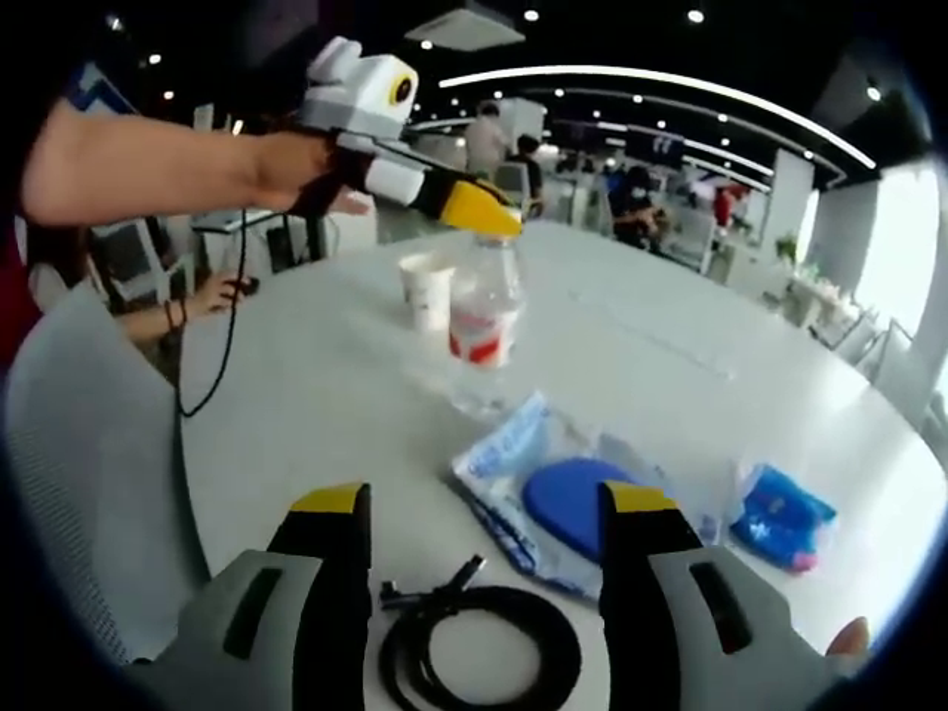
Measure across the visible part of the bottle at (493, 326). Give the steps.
True span: about 5.2 cm
Edges: (449, 325), (519, 328)
Span in the image = sqrt((519 - 449)^2 + (328 - 325)^2) = 70 px
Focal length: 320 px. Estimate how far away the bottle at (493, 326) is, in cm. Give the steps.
Depth = focal length * true span / span in the image = 320 * 5.2 / 70 = 23.8 cm
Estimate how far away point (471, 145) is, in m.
2.842
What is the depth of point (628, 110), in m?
3.394
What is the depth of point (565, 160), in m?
3.092
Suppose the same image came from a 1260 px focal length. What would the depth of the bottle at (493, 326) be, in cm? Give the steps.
Depth = focal length * true span / span in the image = 1260 * 5.2 / 70 = 93.6 cm
